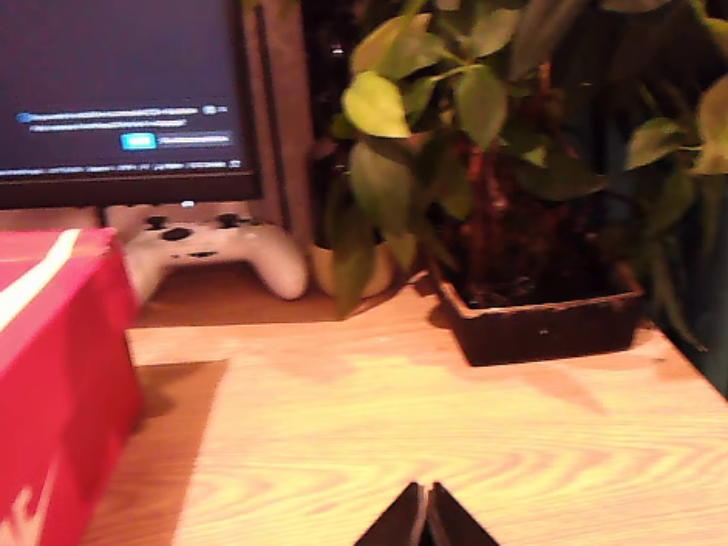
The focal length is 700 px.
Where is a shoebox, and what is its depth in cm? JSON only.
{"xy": [25, 393], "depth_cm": 27.5}
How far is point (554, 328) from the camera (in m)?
0.448
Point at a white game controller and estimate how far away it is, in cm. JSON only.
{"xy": [166, 246], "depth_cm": 54.7}
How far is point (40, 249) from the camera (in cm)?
36.5
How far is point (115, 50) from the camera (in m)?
0.394
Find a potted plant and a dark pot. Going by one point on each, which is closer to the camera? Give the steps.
Potted plant: pixel (492, 88), depth: about 36.6 cm
Dark pot: pixel (581, 327), depth: about 45.1 cm
Depths: 36.6 < 45.1
Answer: potted plant
